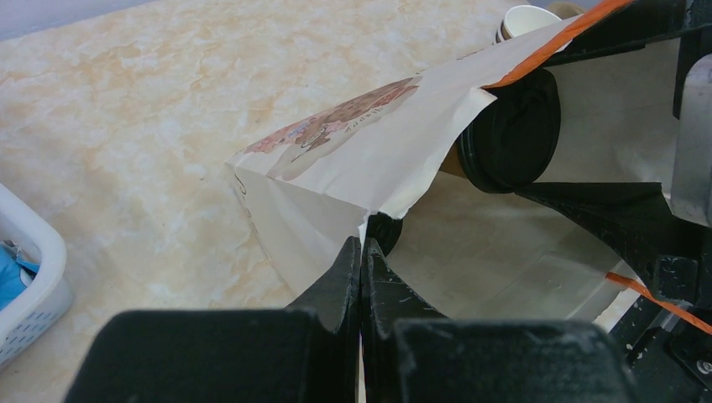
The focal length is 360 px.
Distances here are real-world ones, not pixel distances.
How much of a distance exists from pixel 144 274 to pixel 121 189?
0.336 ft

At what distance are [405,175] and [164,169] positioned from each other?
36.3cm

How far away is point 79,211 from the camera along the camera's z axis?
0.37 m

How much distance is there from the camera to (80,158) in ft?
1.29

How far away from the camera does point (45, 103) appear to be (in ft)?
1.37

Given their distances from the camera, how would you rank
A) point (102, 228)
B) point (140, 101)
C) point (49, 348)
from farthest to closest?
point (140, 101) > point (102, 228) > point (49, 348)

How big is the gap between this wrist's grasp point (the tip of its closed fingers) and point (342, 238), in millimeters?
10

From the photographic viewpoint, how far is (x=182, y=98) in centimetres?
44.9

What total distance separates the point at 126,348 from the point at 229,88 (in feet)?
1.60

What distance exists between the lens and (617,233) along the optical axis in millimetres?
171

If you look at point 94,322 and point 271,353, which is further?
point 94,322

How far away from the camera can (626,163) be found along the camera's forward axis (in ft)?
0.71

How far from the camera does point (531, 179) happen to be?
0.823ft

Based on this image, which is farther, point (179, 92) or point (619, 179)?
point (179, 92)

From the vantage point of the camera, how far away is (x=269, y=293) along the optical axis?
35.9cm

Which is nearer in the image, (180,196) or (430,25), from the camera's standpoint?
(180,196)

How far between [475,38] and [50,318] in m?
0.64

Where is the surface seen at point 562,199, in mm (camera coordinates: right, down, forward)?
(116, -1, 208)

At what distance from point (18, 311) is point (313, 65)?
1.347 ft

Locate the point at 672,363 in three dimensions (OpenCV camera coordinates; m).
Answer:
(0.332, 0.173, 0.383)

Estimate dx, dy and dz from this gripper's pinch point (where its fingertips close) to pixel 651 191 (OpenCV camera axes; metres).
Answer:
(0.155, -0.024, 0.042)

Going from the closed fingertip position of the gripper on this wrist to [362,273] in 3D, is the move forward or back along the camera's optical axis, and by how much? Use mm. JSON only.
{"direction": "back", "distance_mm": 39}

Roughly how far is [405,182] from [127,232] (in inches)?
13.82

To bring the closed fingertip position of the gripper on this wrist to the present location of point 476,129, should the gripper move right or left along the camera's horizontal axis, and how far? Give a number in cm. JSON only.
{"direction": "right", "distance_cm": 7.2}

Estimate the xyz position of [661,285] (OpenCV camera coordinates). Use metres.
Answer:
(0.116, 0.033, 0.139)

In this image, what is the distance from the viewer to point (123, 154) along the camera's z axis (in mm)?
403

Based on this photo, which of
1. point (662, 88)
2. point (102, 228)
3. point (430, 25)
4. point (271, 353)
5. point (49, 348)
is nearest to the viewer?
point (271, 353)
